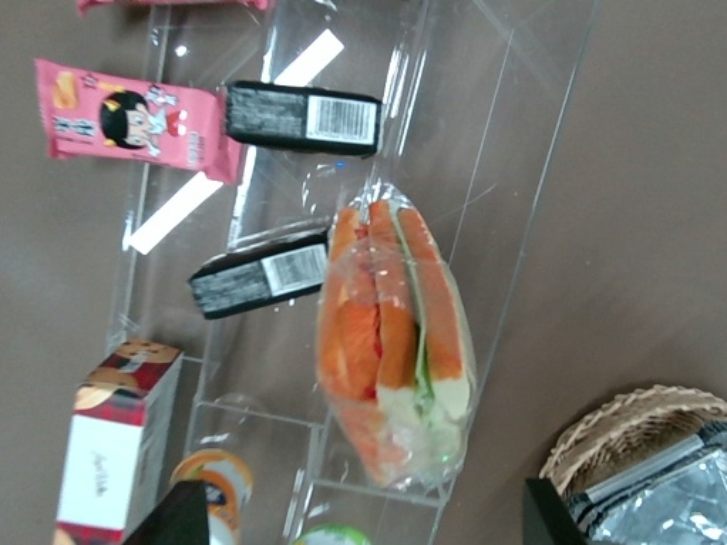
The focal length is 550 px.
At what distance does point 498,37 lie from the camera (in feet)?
1.294

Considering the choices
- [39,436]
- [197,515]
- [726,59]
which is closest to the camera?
[197,515]

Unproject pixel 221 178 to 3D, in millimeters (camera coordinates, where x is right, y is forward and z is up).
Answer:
(-90, 360, 60)

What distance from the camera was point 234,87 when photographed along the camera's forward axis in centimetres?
26.3

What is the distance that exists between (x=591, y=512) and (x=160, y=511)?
14.45 inches

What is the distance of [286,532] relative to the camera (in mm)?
469

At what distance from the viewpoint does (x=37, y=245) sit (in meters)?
0.422

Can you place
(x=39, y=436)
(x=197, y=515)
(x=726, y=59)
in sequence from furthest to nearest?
(x=39, y=436)
(x=726, y=59)
(x=197, y=515)

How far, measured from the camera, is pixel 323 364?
0.612 ft

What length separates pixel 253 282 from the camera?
0.925ft

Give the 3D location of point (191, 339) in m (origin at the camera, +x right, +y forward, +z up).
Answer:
(-0.134, 0.436, -0.053)

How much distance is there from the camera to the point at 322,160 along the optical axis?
0.408m

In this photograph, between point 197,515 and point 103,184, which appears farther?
point 103,184

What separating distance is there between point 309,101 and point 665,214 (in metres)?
0.307

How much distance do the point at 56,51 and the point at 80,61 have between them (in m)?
0.016

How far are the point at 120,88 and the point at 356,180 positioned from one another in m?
0.162

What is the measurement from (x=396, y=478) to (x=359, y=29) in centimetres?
30.4

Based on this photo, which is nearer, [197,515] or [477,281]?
[197,515]

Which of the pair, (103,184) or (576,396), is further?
(576,396)

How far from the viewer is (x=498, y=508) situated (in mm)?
471

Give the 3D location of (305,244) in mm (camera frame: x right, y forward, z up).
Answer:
(-29, 281, 14)

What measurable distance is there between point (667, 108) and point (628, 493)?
0.952ft

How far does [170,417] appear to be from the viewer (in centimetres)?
41.9
